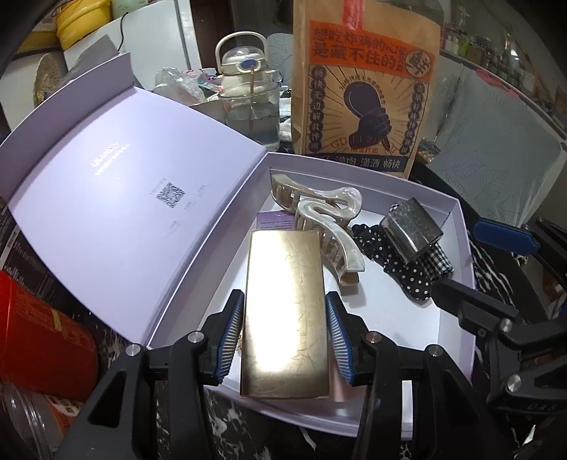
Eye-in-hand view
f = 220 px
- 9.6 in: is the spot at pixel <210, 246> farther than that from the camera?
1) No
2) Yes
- 1) No
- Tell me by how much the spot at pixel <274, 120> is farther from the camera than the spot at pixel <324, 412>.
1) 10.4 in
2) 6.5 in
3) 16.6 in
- 2) 6.5 in
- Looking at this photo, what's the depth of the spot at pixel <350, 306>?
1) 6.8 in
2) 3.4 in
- 1) 6.8 in
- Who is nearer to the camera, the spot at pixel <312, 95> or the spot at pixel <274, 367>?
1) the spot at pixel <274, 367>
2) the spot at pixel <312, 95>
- 1) the spot at pixel <274, 367>
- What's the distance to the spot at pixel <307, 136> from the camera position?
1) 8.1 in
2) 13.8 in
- 1) 8.1 in
